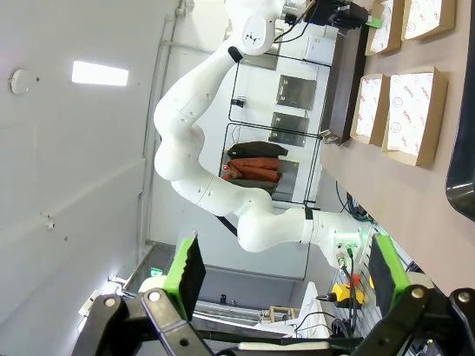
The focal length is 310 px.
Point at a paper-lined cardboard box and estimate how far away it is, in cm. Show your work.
Location: (373, 100)
Opposite edges: (365, 143), (378, 74)
Span in pixels = sqrt((378 - 365)**2 + (143 - 74)**2) = 70 px
True span ~ 15.0 cm
Depth = focal length * true span / span in pixels = 310 * 15.0 / 70 = 66.4 cm
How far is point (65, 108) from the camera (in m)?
2.10
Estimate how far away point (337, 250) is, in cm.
95.2
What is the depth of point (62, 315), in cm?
210.8
